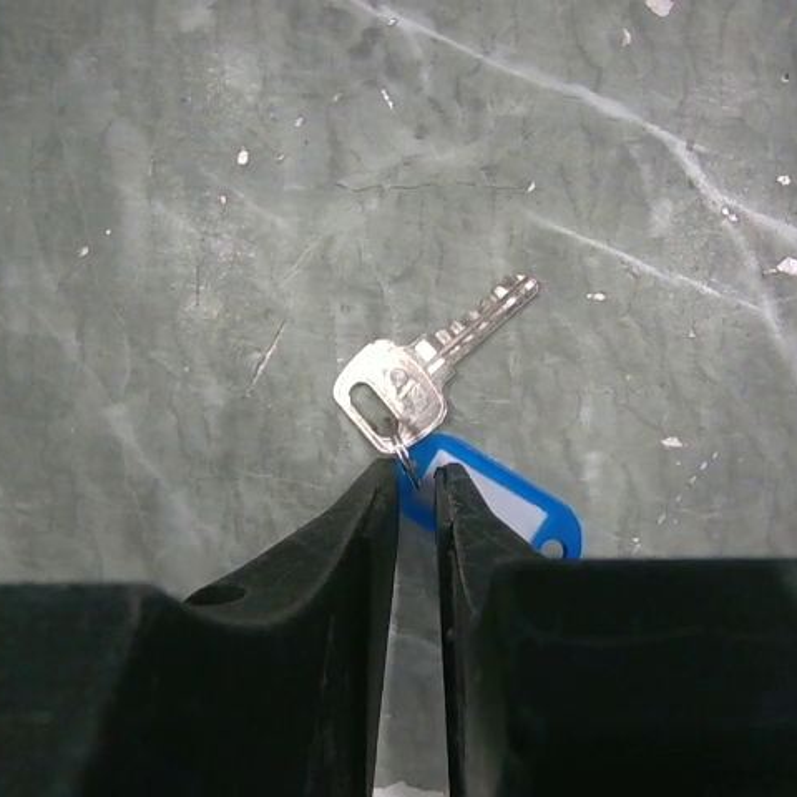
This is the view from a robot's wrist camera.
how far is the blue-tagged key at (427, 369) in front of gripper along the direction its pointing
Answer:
2.0 cm.
